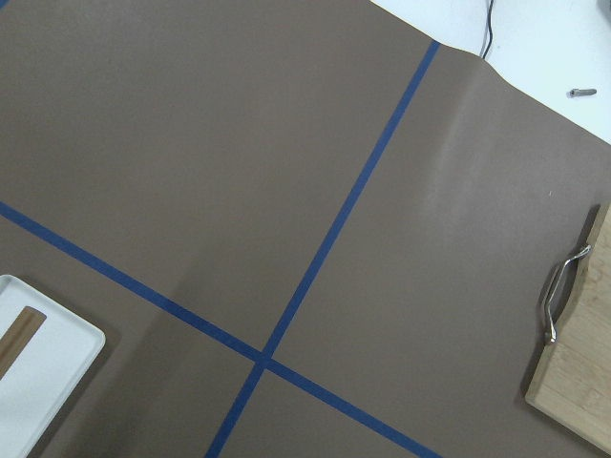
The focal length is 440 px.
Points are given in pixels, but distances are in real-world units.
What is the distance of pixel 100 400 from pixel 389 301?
0.269 m

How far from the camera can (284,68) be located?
474mm

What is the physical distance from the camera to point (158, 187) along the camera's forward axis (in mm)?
422

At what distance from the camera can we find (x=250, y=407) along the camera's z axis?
38.7 cm

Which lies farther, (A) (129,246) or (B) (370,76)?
(B) (370,76)

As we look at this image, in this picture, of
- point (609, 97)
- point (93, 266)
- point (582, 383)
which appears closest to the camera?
point (93, 266)

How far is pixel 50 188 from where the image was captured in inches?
16.01

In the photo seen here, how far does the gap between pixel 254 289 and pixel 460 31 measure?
499 mm

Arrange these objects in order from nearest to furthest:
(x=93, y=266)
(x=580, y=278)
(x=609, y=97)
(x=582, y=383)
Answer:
1. (x=93, y=266)
2. (x=582, y=383)
3. (x=580, y=278)
4. (x=609, y=97)

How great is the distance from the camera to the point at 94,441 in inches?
14.29

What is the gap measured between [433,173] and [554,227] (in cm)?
14.4

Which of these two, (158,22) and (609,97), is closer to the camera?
(158,22)

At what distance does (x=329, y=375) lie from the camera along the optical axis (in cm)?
40.4

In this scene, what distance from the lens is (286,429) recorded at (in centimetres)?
38.8

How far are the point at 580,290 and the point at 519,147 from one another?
6.52 inches

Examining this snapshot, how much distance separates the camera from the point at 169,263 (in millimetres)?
407

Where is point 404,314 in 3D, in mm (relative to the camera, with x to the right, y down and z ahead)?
(95, 80, 429)

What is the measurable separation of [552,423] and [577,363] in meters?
0.063

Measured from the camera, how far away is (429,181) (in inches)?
18.41

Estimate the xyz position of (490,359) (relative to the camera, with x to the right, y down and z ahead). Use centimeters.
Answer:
(17.9, 12.4, 43.1)

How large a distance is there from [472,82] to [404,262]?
231 millimetres

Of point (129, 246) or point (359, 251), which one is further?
point (359, 251)

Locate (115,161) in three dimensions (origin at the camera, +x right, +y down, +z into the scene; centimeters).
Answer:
(-18.0, -6.6, 42.2)
